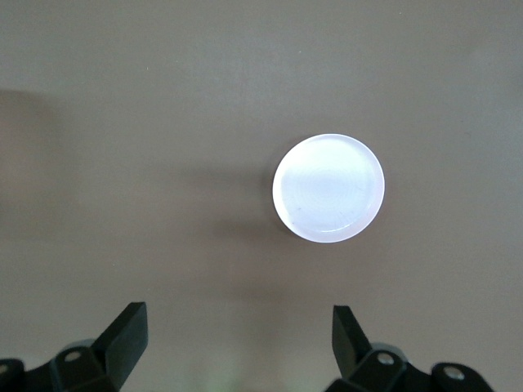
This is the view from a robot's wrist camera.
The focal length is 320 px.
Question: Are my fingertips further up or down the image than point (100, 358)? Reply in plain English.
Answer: The fingertips are further up in the image.

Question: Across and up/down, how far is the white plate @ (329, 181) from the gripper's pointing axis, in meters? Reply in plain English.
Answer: It's 0.126 m to the right and 0.043 m up in the gripper's frame.

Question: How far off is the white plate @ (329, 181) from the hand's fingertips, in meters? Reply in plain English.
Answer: Estimated at 0.398 m.

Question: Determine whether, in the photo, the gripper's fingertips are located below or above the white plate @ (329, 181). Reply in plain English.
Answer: In the photo, the gripper's fingertips are below the white plate @ (329, 181).

